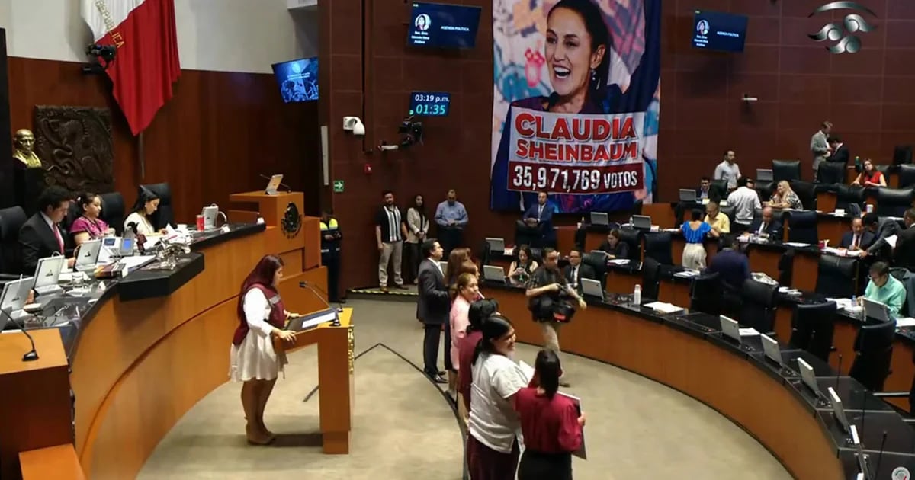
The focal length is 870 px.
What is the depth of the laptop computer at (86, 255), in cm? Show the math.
Edge pixels: (91, 240), (83, 271)
Real size ≈ 23.6 cm
Size in the image = √((91 - 83)² + (271 - 240)²) = 32 px
Depth = focal length · real size / size in the image = 870 · 23.6 / 32 = 641.6 cm
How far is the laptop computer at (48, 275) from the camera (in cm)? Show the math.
Edge pixels: (51, 256), (51, 291)
Real size ≈ 22.8 cm
Size in the image = 291 - 256 = 35 px
Depth = focal length · real size / size in the image = 870 · 22.8 / 35 = 566.7 cm
